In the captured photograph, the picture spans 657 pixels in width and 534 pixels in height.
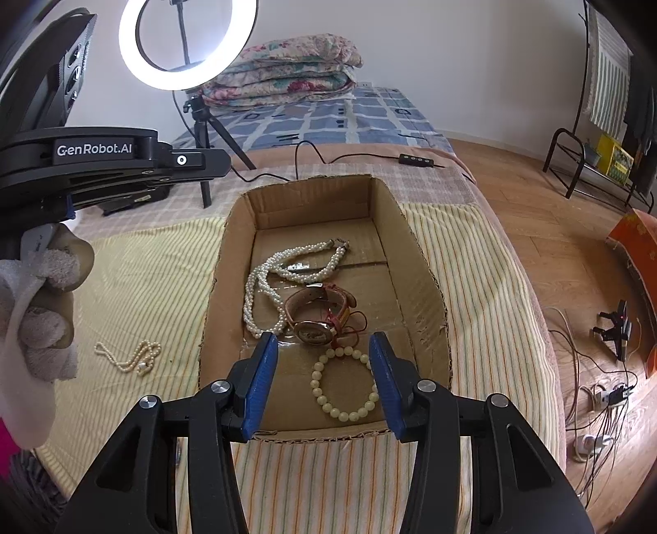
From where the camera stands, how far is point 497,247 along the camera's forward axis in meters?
0.274

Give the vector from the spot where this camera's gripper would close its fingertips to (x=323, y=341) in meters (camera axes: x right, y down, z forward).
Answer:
(-0.001, 0.021, 0.079)

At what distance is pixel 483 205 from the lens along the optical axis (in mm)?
356

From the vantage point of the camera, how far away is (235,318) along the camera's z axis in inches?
8.74

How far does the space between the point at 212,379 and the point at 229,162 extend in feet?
0.494

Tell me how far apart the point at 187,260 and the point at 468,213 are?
0.400 metres

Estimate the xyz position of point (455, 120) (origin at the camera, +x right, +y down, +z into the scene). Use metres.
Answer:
(0.861, -0.991, 1.264)

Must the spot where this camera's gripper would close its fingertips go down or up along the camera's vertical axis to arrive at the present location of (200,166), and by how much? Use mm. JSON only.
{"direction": "up", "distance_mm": 98}

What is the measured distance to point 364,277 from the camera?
0.863ft

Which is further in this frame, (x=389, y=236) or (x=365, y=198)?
(x=365, y=198)

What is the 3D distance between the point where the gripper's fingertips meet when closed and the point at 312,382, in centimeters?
8.1

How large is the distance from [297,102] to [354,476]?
1189mm

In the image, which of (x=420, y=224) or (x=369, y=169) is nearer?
(x=420, y=224)

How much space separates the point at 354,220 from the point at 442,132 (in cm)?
154.1

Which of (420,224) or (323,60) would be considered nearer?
(420,224)

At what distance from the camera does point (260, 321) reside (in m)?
0.239

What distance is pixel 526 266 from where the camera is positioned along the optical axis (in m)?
0.665

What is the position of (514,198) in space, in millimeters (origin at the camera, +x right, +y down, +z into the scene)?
(914, -359, 918)

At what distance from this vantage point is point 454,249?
27.9 cm

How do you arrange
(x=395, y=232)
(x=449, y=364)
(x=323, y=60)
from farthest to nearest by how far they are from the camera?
(x=323, y=60)
(x=395, y=232)
(x=449, y=364)

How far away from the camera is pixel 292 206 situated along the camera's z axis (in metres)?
0.306

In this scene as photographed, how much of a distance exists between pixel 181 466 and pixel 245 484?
2.57 inches

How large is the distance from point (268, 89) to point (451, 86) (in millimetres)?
1103

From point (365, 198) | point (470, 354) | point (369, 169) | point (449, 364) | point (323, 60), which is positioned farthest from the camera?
point (323, 60)

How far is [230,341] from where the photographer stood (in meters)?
0.204

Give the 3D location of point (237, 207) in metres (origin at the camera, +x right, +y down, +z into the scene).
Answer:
(-0.097, -0.074, 0.267)

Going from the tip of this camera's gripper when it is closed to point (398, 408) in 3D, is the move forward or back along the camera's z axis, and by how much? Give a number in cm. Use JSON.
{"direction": "back", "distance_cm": 6.0}
